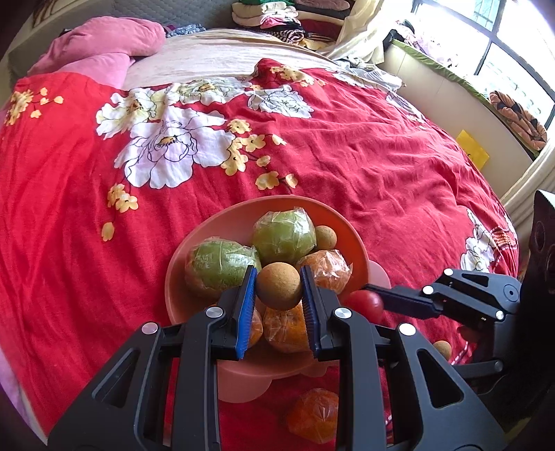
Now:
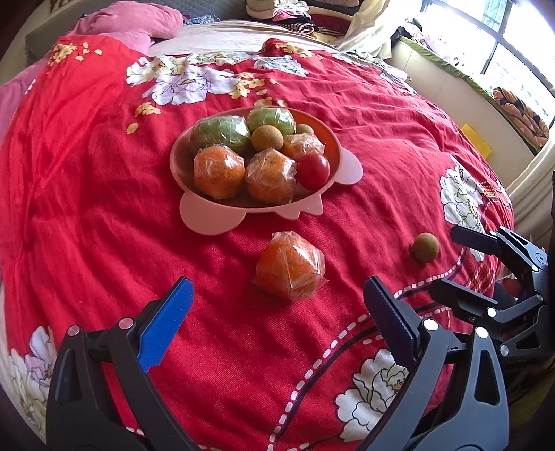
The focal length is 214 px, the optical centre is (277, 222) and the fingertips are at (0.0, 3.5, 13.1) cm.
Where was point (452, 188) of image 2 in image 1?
[470, 263]
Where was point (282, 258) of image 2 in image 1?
[312, 421]
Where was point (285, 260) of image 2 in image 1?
[316, 421]
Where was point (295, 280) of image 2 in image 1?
[324, 437]
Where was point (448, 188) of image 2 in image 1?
[467, 266]
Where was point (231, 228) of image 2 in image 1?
[259, 395]
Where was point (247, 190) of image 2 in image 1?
[267, 342]
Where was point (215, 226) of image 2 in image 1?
[244, 394]
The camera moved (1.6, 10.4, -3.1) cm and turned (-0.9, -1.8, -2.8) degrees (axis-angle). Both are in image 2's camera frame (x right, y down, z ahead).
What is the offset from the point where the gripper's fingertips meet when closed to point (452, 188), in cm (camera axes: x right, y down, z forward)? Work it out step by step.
In image 1: (470, 263)
Lens distortion: too large to triangulate
Estimated depth: about 20.3 cm
Right of the camera: about 22.4 cm
Down from the camera: about -4.3 cm
From the fingertips = (right, down, depth) - fingertips = (22.4, -4.3, 20.3) - (0.0, 3.5, 13.1) = (22.4, -7.8, 7.2) cm
Is that point where the fingertips would close? no
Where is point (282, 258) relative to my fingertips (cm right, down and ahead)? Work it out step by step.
In image 1: (312, 421)
Lens distortion: too large to triangulate
Estimated depth: about 11.5 cm
Right of the camera = (x - centre x) * depth / focal length = (282 - 277) * 11.5 / 214 = 0.3 cm
Down from the camera = (y - centre y) * depth / focal length = (258 - 222) * 11.5 / 214 = 1.9 cm
From the fingertips = (right, down, depth) - fingertips = (0.3, 1.9, 11.5) - (0.0, 3.5, 13.1) = (0.3, -1.6, -1.6) cm
Is that point where the fingertips would close? no
